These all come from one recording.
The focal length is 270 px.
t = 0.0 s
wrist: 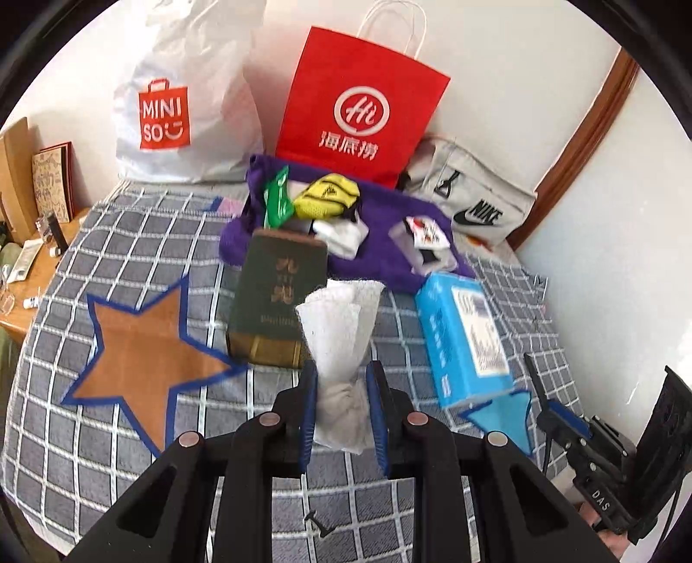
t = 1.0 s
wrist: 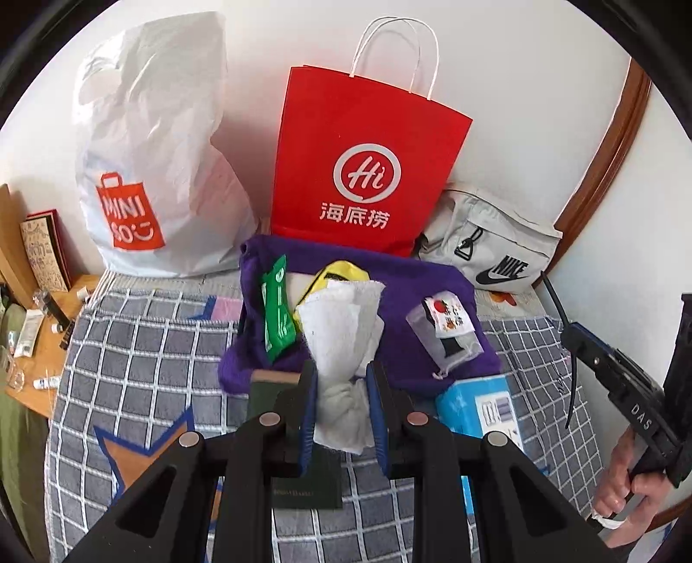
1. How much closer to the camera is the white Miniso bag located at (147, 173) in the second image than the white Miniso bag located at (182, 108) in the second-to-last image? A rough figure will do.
4 cm
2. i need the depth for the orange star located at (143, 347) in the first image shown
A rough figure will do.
20 cm
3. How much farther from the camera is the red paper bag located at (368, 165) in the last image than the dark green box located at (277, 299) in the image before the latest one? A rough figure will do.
8 cm
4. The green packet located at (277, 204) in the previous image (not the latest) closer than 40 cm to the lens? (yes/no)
Yes
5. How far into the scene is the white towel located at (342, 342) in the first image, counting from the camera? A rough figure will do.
12 cm
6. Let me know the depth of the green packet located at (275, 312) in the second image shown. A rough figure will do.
29 cm
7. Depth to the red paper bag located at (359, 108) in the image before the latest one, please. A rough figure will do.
33 cm
